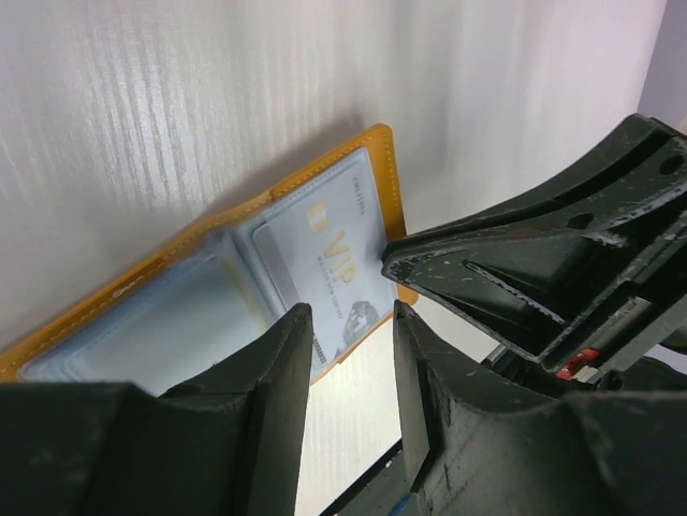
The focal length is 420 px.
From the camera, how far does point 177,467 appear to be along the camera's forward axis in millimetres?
44

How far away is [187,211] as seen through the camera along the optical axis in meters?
0.137

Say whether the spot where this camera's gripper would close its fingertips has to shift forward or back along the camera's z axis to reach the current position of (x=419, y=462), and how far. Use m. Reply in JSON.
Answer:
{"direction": "back", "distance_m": 0.067}

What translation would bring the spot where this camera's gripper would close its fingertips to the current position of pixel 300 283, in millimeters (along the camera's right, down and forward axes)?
(-20, -9, 18)

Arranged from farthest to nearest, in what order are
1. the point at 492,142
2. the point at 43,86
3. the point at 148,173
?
1. the point at 492,142
2. the point at 148,173
3. the point at 43,86

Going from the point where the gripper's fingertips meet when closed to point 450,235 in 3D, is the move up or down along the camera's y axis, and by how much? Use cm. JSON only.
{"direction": "up", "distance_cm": 2.9}

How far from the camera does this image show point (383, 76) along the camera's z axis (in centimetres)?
18.2

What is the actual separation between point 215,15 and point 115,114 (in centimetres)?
4.2

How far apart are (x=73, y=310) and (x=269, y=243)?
6.3 centimetres

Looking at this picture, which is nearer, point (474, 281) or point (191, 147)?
point (191, 147)

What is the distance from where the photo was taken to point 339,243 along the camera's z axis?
0.175m

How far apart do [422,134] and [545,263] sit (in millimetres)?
89

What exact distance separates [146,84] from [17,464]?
112 millimetres

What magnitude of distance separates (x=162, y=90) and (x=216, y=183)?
1.28 inches

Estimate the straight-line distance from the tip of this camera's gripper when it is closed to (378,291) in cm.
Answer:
5.7

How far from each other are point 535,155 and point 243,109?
263 mm

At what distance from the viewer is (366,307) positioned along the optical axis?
7.94 inches

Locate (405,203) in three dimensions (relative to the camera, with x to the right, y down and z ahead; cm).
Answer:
(3.0, -2.9, 22.3)

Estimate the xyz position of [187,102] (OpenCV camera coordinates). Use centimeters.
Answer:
(-4.9, -4.7, 12.6)

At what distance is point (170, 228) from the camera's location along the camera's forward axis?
13.4 cm

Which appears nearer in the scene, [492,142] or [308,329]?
[308,329]

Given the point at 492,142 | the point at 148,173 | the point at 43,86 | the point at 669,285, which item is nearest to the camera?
the point at 43,86

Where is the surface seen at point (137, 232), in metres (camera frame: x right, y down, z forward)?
(-0.065, -0.008, 0.128)

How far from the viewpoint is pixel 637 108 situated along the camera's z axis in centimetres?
51.1

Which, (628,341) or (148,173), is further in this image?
(628,341)

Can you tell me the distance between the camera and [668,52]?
491mm

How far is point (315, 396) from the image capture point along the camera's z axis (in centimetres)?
21.7
